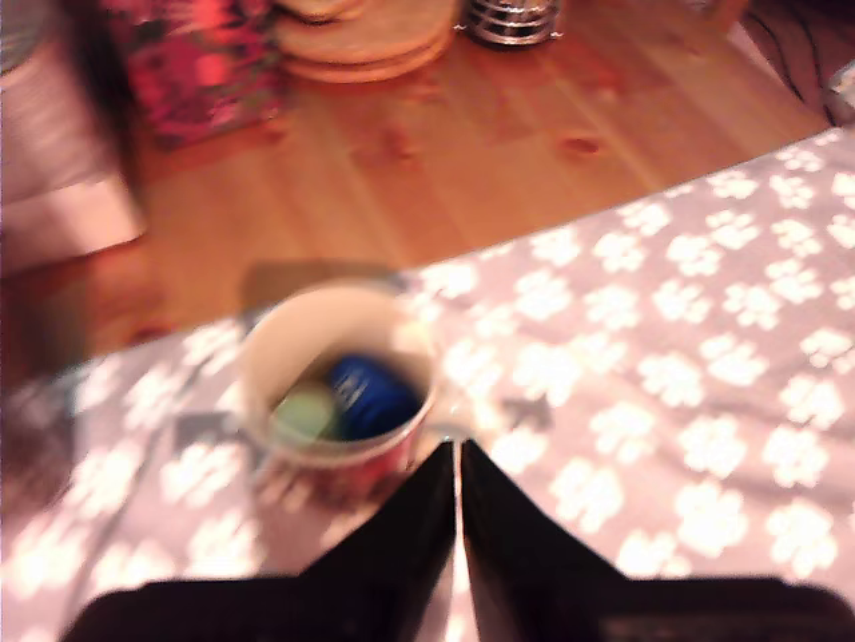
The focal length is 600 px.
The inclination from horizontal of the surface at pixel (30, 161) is 87 deg.
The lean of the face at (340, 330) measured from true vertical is 6 deg.
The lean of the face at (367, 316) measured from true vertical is 9 deg.
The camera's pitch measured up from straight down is 35 deg.
